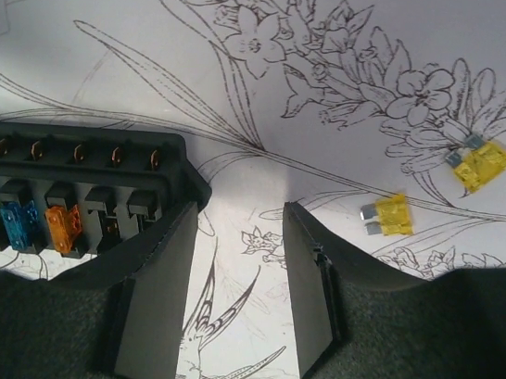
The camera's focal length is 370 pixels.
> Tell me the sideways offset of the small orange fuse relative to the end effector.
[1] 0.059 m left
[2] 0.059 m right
1
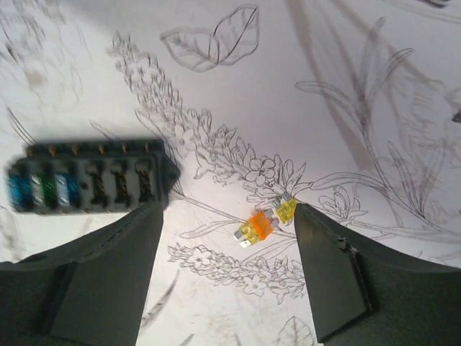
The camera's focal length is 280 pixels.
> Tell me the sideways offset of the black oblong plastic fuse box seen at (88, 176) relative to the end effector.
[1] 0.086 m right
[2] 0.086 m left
2
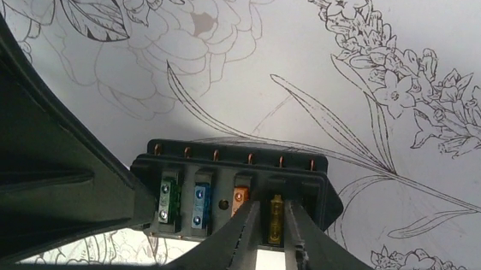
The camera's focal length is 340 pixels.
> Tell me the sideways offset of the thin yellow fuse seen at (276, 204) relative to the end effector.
0.006 m right
